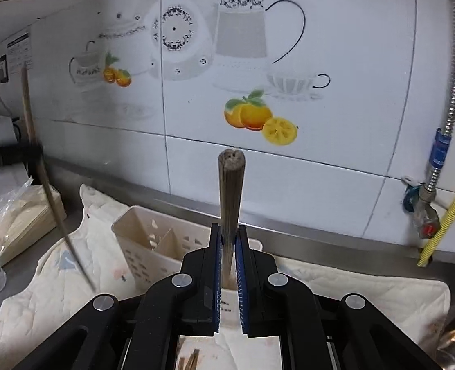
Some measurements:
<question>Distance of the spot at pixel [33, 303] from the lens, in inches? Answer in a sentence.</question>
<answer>The spot at pixel [33, 303] lies at roughly 12.3 inches from the camera.</answer>
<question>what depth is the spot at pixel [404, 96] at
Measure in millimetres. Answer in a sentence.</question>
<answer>The spot at pixel [404, 96] has a depth from the camera of 230 millimetres.</answer>
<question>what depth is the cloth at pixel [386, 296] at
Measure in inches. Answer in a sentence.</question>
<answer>From the lens, the cloth at pixel [386, 296] is about 12.9 inches away.</answer>
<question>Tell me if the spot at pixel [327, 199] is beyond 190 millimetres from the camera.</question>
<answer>yes</answer>
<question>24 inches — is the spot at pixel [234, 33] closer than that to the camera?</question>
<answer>yes</answer>
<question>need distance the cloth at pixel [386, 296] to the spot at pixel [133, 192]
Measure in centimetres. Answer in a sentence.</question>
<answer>A straight line from the cloth at pixel [386, 296] to the spot at pixel [133, 192] would be 47.9 centimetres long.</answer>
